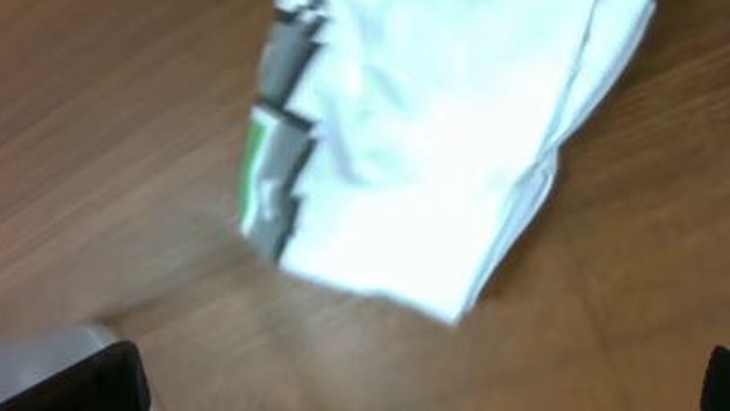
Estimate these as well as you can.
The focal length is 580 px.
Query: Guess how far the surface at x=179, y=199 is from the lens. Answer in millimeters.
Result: The depth is 331 millimeters.
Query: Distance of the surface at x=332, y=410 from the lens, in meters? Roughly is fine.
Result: Roughly 0.30 meters from the viewpoint.
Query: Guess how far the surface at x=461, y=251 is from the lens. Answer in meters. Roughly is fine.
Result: Estimated at 0.24 meters.
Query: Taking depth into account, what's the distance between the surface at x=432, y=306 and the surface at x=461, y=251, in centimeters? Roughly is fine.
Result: Looks like 3 centimeters.
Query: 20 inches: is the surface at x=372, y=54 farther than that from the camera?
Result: No
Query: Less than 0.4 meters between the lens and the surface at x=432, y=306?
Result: Yes
